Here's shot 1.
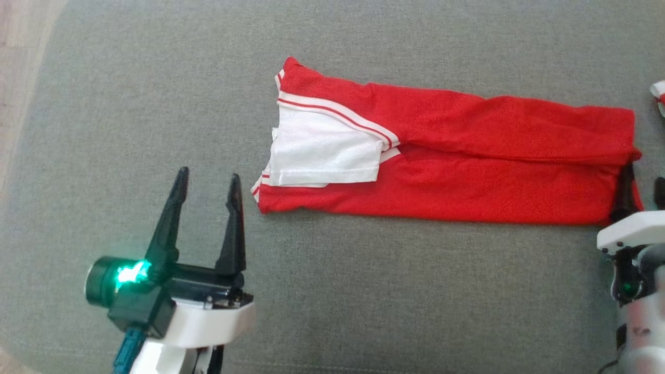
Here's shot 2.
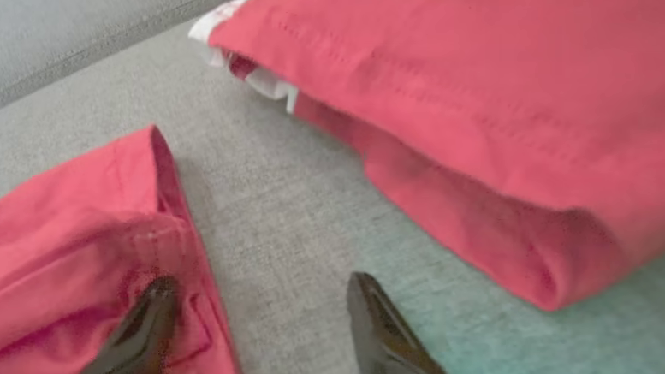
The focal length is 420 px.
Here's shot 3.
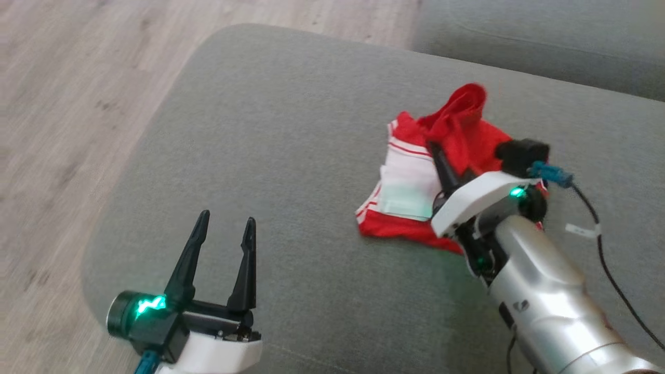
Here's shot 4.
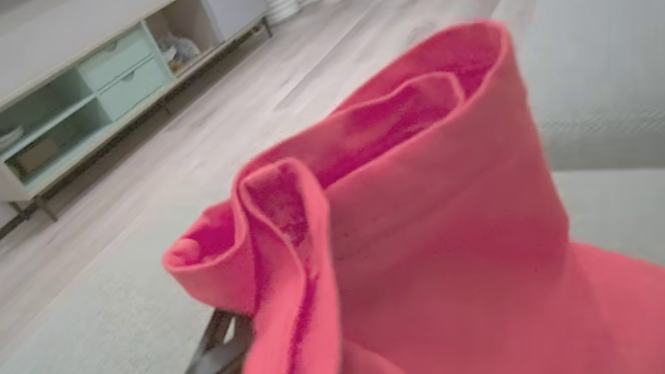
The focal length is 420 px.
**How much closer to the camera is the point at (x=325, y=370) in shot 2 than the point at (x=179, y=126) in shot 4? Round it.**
201cm.

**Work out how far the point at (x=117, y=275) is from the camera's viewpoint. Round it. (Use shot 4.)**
39cm.

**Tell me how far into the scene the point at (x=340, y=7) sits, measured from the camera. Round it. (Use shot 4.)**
284cm.

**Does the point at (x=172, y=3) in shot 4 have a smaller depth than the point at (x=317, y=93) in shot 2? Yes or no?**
No.

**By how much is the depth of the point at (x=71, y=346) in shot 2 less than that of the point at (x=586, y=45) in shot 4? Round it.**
39cm.

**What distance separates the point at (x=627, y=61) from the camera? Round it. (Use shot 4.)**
43cm.

